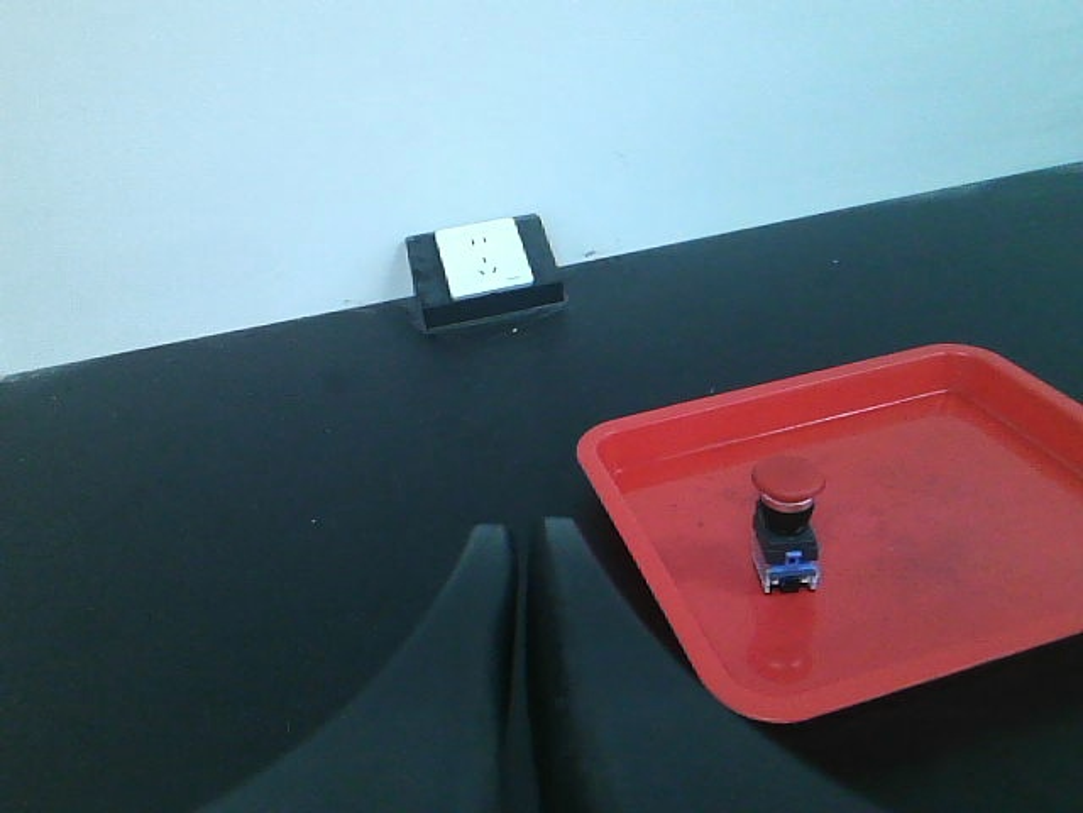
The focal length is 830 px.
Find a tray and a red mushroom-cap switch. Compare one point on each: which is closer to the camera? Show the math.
Tray: at (950, 520), depth ≈ 51.9 cm
Red mushroom-cap switch: at (787, 478), depth ≈ 45.5 cm
Compare the depths: 45.5 < 51.9
Answer: red mushroom-cap switch
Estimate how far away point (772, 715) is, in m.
0.384
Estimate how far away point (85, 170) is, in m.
0.782
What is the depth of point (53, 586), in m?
0.564
